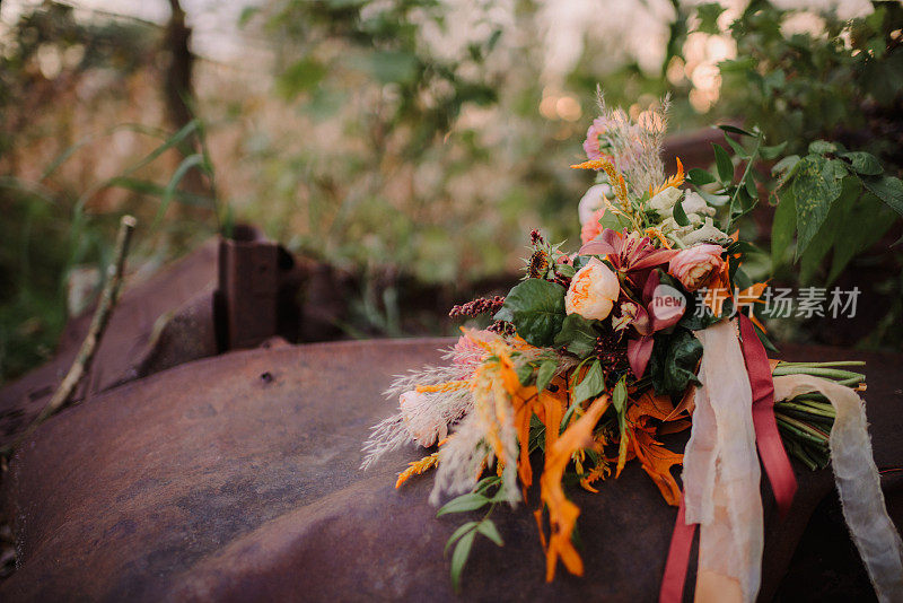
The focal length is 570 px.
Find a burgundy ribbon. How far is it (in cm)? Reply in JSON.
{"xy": [766, 420], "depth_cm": 47.8}
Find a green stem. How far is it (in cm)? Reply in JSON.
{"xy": [742, 181], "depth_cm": 52.9}
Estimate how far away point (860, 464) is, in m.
0.452
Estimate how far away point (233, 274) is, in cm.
76.7
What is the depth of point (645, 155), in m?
0.552
